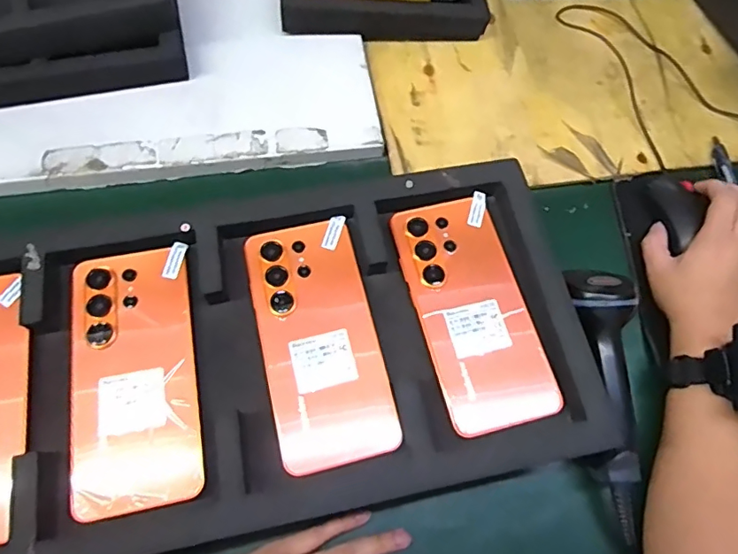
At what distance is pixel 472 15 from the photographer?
0.536 m

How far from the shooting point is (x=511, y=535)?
1.259 ft

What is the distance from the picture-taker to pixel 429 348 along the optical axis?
347 mm

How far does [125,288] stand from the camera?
0.348m

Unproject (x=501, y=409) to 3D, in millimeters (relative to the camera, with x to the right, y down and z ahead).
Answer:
(88, 88, 335)

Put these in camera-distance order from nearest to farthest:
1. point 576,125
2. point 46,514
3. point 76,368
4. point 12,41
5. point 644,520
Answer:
point 46,514, point 76,368, point 644,520, point 12,41, point 576,125

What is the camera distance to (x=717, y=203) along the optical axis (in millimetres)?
432

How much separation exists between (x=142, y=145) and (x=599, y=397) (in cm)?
43.5

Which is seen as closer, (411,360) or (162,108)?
(411,360)

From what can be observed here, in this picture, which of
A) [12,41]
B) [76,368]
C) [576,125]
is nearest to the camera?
[76,368]

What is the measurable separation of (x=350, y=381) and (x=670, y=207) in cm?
36.6

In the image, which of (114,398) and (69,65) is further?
(69,65)

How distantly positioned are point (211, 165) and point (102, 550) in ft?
1.052

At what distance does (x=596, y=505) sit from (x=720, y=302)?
193 millimetres

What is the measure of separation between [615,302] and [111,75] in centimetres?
48.9

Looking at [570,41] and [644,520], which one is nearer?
[644,520]

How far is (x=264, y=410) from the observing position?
0.323 m

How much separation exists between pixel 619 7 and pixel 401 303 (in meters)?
0.504

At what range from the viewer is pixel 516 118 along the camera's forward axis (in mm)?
525

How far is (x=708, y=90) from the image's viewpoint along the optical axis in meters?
0.553

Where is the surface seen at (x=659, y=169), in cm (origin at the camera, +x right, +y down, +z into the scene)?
(29.4, -10.9, 50.8)

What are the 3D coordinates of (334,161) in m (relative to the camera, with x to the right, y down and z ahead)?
(-0.033, -0.112, 0.488)

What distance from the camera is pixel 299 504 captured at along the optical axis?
0.298 meters
